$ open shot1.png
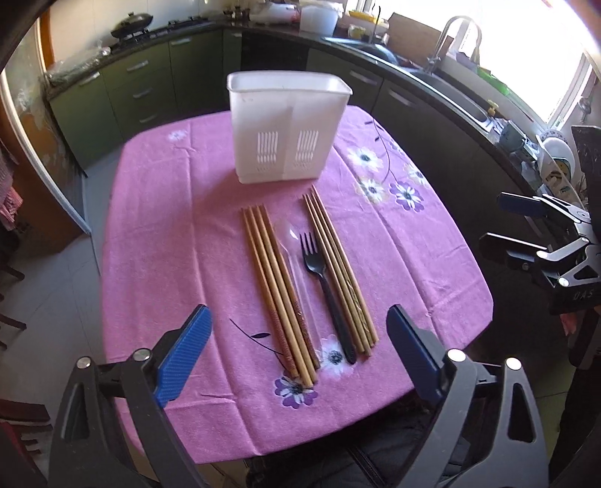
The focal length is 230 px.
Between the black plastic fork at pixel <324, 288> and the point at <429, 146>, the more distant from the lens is the point at <429, 146>.
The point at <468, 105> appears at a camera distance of 694 mm.
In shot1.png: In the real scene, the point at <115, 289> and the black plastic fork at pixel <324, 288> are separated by 273 mm, point to point.
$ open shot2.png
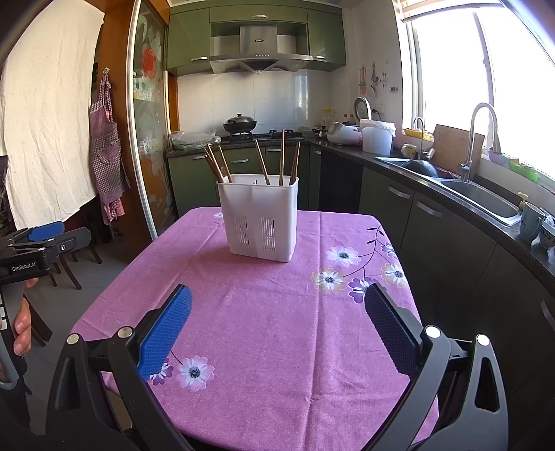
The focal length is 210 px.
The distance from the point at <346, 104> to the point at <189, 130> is 1672 mm.
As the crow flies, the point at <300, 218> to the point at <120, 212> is 1326 mm.
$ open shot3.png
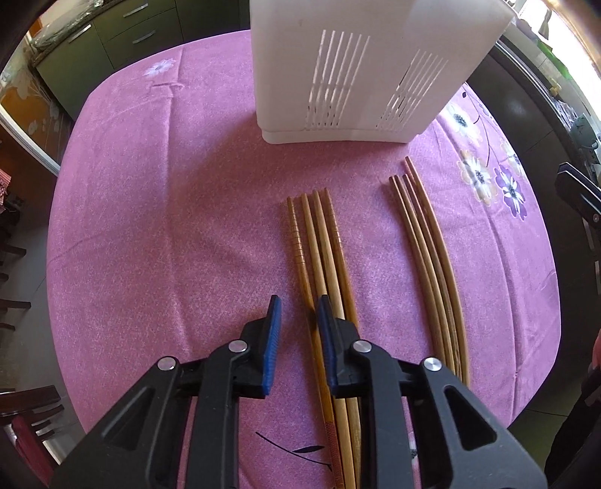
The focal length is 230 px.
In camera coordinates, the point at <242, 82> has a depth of 176 mm.
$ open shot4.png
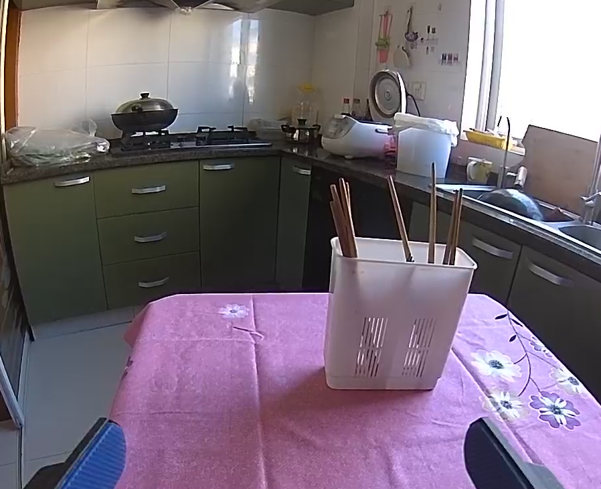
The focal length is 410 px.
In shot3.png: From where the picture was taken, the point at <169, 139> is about 154 mm away.
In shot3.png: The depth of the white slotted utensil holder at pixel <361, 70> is 95 mm.
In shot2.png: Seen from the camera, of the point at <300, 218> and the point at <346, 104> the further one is the point at <346, 104>.
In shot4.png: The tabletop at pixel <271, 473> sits 314 mm from the camera.
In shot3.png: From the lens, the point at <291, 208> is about 147 mm away.
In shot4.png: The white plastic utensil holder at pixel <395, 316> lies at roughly 398 mm from the camera.
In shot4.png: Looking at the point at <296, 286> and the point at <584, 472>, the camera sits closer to the point at <584, 472>.
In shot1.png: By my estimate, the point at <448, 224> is 361 mm from the camera.
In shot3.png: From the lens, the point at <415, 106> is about 124 mm away.
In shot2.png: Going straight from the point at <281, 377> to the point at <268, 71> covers 2499 mm.
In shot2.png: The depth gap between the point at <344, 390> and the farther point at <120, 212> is 1027 mm.
